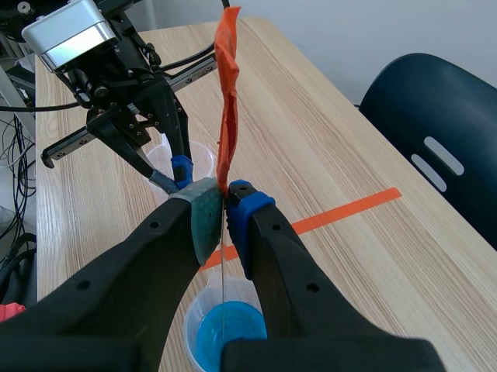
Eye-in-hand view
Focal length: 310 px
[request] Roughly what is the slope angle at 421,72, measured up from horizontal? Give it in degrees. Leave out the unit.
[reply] 56
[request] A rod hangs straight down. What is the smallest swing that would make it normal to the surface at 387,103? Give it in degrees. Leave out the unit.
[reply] 79
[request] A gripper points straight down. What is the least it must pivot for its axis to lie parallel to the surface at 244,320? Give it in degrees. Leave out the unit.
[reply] 59
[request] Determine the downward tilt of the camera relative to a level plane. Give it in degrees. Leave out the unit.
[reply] 52
